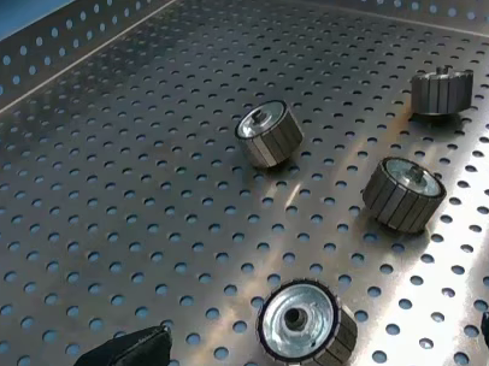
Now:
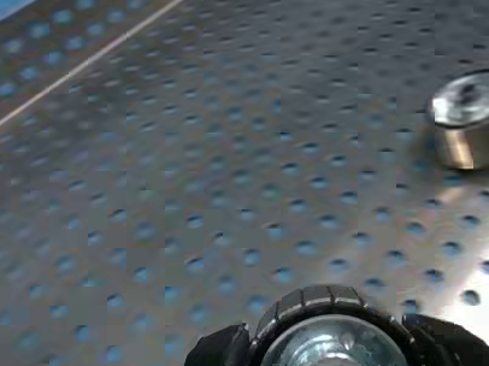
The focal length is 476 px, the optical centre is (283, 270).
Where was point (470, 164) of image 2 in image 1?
[268, 163]
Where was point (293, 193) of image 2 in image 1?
[147, 194]
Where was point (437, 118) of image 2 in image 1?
[243, 134]
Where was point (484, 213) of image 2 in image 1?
[279, 195]
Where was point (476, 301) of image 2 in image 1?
[265, 249]
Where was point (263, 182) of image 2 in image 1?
[126, 189]
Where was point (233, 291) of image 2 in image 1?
[97, 261]
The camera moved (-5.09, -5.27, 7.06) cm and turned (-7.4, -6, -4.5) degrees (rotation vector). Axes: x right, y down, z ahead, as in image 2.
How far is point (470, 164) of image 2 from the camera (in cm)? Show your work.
In image 1: (268, 163)
Lens distortion: small
With the camera's turn undone = (268, 163) rotated by (7.4, 6, 4.5) degrees = (330, 97)
Shift in x = 330 - 470 = -140 px
Pixels from centre = 330 - 283 = 47 px
Depth = (focal length * move right - pixels from centre * move ahead) / shift = (476 * (-5.09) - 47 * 7.06) / (-140) = (-2422.84 - 331.82) / (-140) = -2754.66 / (-140) = 19.7 cm
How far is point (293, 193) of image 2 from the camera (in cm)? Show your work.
In image 1: (147, 194)
Lens distortion: small
With the camera's turn undone = (147, 194) rotated by (7.4, 6, 4.5) degrees = (205, 123)
Shift in x = 205 - 293 = -88 px
Pixels from centre = 205 - 283 = -78 px
Depth = (focal length * move right - pixels from centre * move ahead) / shift = (476 * (-5.09) - (-78) * 7.06) / (-88) = (-2422.84 - (-550.68)) / (-88) = -1872.16 / (-88) = 21.3 cm
